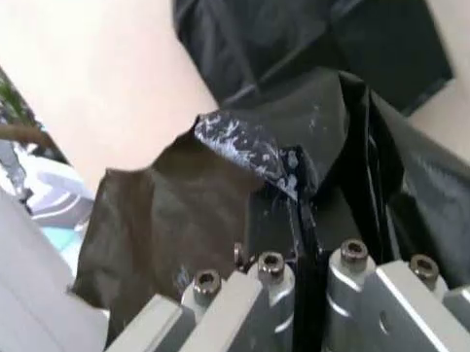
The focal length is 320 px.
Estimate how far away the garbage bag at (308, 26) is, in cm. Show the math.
Real size ≈ 33.3 cm
Edge pixels: (175, 26), (434, 26)
Apparent size = 434 - 175 = 259 px
Depth = focal length × real size / apparent size = 320 × 33.3 / 259 = 41.1 cm
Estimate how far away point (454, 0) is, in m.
0.35
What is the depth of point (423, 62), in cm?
34.4
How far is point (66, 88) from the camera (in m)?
0.61
